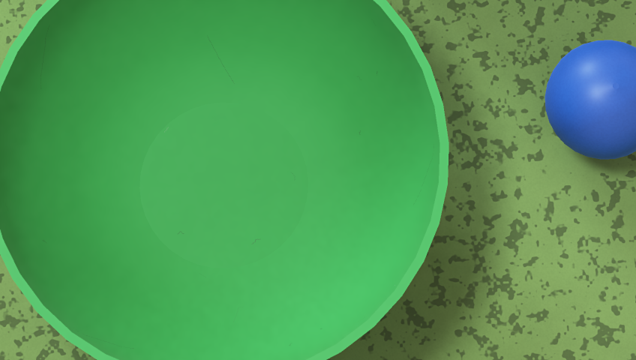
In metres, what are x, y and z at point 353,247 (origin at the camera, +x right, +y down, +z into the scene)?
(0.013, 0.024, 0.600)

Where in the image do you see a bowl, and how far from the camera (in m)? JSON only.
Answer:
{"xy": [217, 173], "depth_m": 0.616}

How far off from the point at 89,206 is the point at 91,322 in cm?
5.1

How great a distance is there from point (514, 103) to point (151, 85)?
0.134 meters

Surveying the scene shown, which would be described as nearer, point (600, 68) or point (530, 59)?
point (600, 68)

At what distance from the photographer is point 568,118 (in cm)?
59.0

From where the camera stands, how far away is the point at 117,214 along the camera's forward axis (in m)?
0.611

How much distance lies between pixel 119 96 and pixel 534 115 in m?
0.153

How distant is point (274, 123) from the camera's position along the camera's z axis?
620 millimetres

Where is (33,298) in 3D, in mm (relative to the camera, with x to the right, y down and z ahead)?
(-93, 39, 549)

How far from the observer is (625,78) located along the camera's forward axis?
58.4 centimetres

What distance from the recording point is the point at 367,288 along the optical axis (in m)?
0.580

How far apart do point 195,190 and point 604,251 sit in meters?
0.151

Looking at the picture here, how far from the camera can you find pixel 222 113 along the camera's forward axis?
0.620m

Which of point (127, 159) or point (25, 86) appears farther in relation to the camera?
point (127, 159)

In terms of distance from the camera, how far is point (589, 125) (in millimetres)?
587

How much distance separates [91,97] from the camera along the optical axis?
1.992ft
